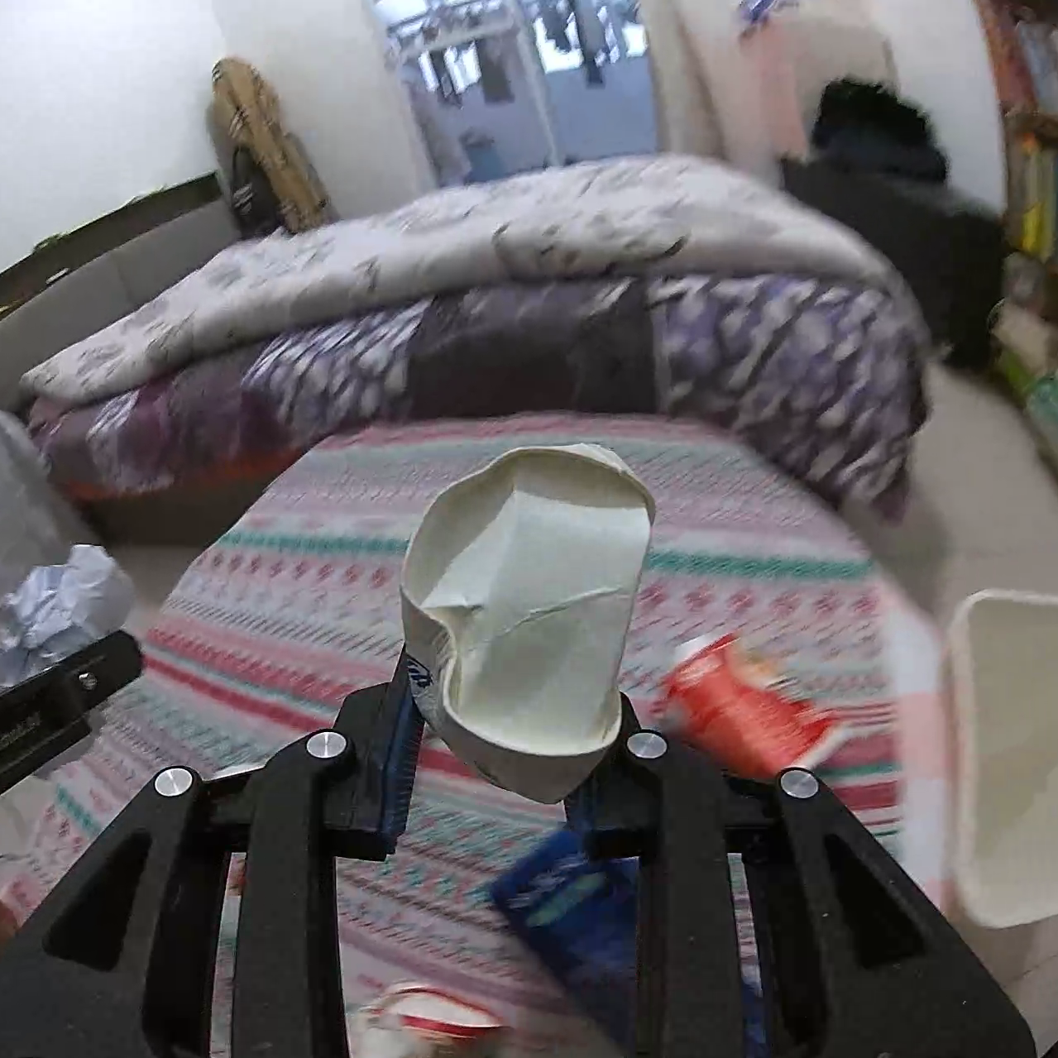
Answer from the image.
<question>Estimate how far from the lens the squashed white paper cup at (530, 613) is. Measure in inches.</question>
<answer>3 inches</answer>
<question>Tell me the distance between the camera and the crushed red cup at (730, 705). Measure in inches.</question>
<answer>8 inches</answer>
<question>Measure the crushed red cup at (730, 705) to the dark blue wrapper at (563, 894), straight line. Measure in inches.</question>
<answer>4 inches</answer>
